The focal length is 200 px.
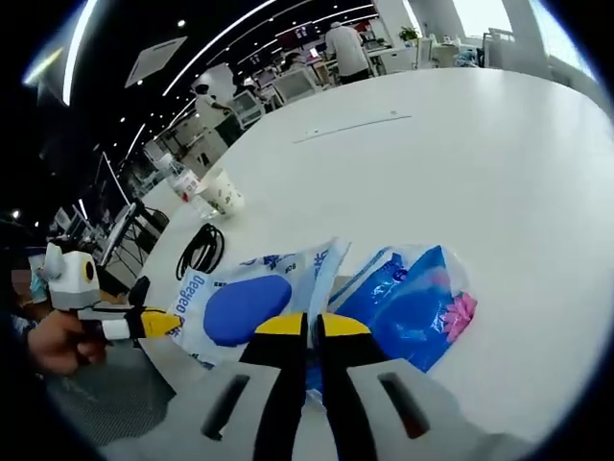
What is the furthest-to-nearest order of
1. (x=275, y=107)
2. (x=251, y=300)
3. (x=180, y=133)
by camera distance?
(x=180, y=133) > (x=275, y=107) > (x=251, y=300)

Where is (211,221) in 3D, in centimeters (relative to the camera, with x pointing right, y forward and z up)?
(-21.3, 40.3, 1.3)

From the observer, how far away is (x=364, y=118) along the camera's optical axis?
1.336 feet

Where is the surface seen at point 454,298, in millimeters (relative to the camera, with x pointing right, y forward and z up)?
(104, 112, -51)

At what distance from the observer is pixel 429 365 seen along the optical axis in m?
0.099

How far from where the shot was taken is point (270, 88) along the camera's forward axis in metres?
2.765

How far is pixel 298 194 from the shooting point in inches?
12.28

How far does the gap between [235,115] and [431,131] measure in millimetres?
3158

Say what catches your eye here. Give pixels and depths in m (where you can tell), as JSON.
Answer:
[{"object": "pouch", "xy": [245, 303], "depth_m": 0.159}, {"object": "cable", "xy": [200, 250]}, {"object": "blue packet", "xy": [411, 307], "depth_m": 0.121}]

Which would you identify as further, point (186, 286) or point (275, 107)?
point (275, 107)

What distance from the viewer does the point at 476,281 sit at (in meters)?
0.120

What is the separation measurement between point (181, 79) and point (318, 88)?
446.3 centimetres

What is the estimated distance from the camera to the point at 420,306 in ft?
0.387

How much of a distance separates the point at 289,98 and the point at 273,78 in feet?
3.996

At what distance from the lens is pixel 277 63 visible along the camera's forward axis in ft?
8.486

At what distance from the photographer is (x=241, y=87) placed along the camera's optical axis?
2.330 meters

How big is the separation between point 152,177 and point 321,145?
5799 millimetres

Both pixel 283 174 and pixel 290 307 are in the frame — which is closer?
pixel 290 307
